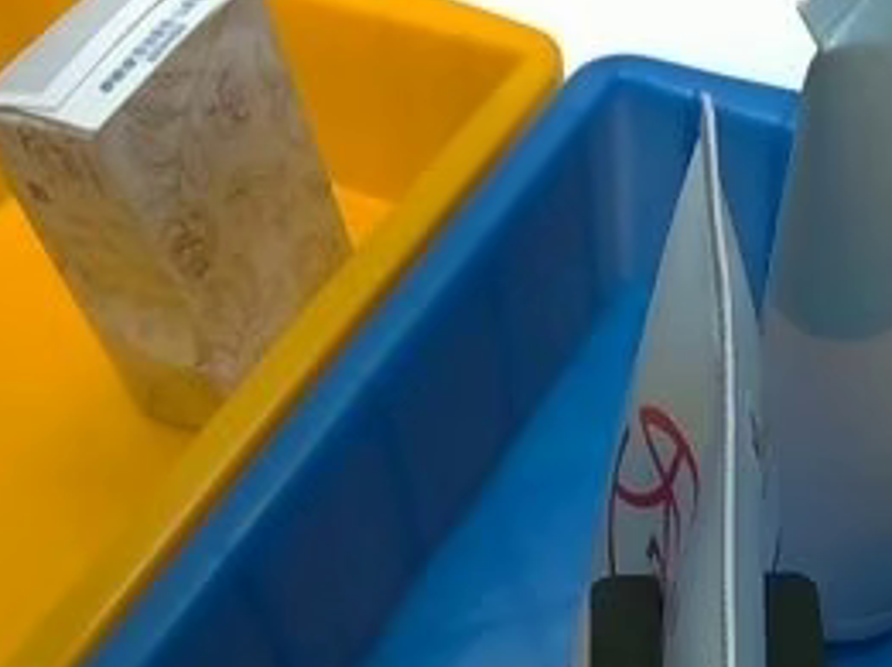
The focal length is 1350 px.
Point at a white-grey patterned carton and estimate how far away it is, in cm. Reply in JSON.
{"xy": [148, 131], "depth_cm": 24.5}
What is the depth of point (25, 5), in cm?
34.7
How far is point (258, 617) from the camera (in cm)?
24.3
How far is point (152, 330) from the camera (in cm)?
28.3
